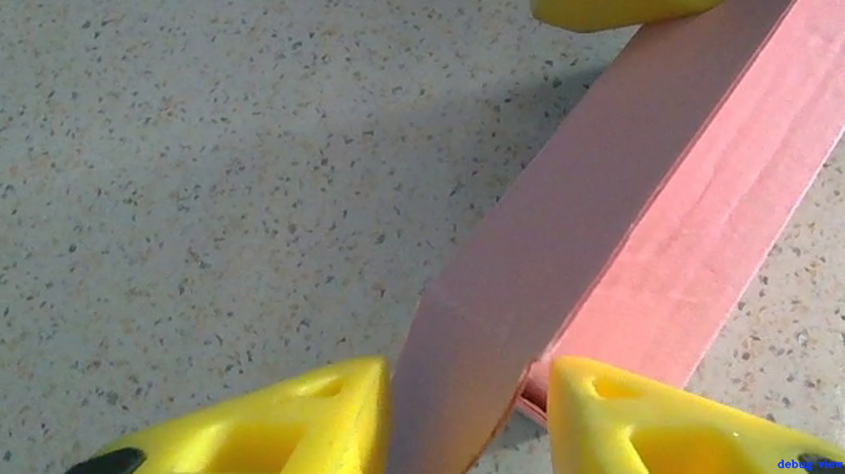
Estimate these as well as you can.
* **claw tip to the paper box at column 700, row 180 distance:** 7.5 centimetres
